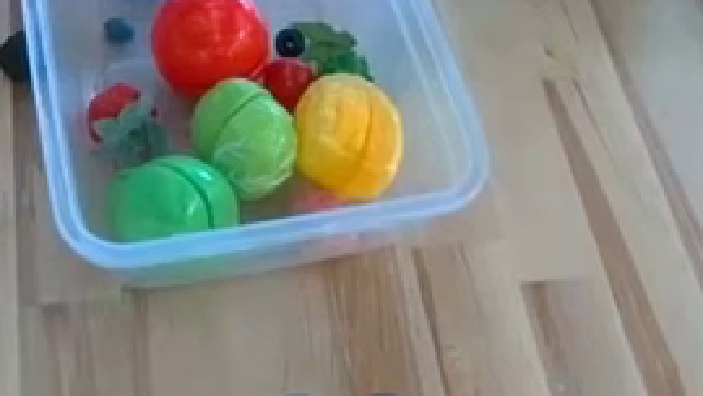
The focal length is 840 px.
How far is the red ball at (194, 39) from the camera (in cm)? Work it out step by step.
True span ≈ 5.3 cm
Edges: (154, 53), (263, 15)
Span in the image = √((263 − 154)² + (53 − 15)²) = 115 px
Depth = focal length × true span ÷ span in the image = 840 × 5.3 ÷ 115 = 38.7 cm
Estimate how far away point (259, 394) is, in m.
0.37
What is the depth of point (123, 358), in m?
0.37
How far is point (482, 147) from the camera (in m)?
0.36
